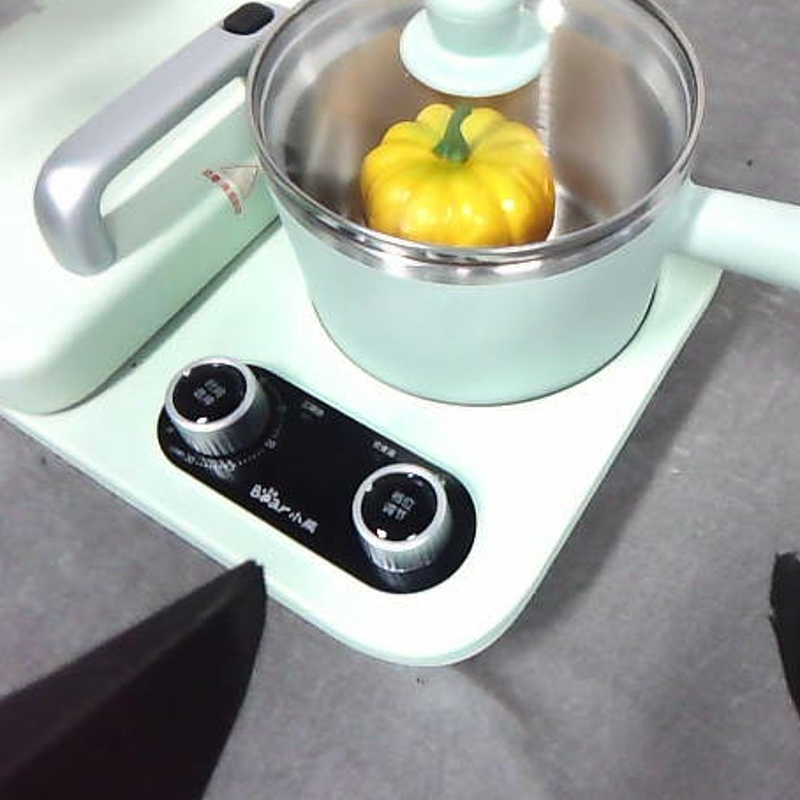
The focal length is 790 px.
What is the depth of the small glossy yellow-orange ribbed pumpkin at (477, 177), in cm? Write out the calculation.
True span ~ 7.9 cm
Endpoints: (361, 168), (554, 183)
Span in pixels = sqrt((554 - 361)**2 + (183 - 168)**2) = 194 px
Distance from the camera = focal length * true span / span in pixels = 790 * 7.9 / 194 = 32.2 cm
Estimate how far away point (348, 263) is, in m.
0.258
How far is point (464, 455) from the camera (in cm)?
30.6
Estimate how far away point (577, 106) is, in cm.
33.7
